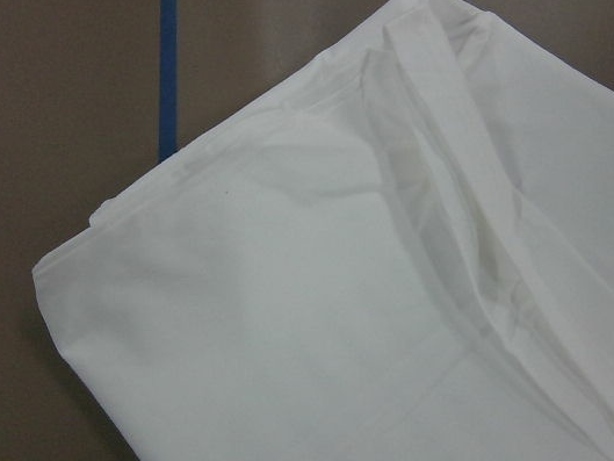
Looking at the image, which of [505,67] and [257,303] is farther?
[505,67]

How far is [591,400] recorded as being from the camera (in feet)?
0.952

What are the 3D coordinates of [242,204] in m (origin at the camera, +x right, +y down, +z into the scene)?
(-0.036, -0.014, 0.301)

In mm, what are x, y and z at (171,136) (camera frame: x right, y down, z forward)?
(-77, -53, 308)

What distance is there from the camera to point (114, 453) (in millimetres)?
265

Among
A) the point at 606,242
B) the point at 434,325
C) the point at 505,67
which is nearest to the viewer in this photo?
the point at 434,325

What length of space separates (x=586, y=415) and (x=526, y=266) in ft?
0.278

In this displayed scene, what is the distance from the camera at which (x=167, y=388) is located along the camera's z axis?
0.899 ft

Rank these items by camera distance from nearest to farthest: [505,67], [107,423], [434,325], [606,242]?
[107,423], [434,325], [606,242], [505,67]

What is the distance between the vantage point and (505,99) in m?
0.333

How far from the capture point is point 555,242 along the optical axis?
311 millimetres

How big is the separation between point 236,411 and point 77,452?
77 mm

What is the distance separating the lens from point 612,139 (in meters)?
0.332

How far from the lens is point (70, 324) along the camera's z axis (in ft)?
0.911

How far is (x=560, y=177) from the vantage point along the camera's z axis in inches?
12.69

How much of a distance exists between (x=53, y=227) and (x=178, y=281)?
0.072 meters

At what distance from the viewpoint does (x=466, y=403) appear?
0.284 meters

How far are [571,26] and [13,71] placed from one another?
0.348m

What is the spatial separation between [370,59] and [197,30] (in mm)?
107

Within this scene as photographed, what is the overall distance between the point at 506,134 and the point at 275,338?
0.607 feet

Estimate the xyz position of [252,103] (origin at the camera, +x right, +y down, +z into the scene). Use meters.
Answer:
(-0.032, -0.074, 0.317)

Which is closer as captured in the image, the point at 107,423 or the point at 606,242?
the point at 107,423
